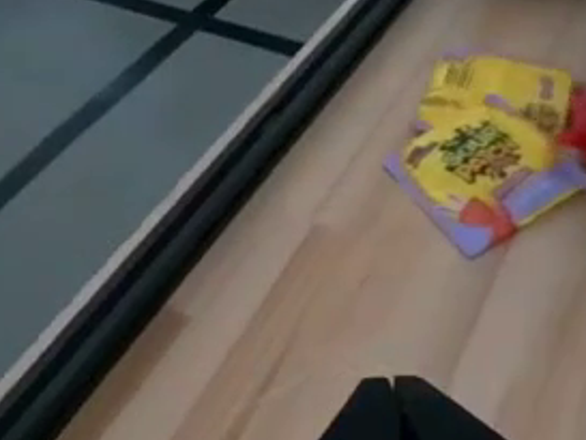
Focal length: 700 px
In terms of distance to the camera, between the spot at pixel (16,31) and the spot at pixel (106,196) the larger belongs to the spot at pixel (16,31).
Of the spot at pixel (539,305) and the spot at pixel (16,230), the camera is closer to the spot at pixel (539,305).
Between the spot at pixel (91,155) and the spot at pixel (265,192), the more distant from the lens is the spot at pixel (91,155).
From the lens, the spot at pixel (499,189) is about 0.3 metres away.
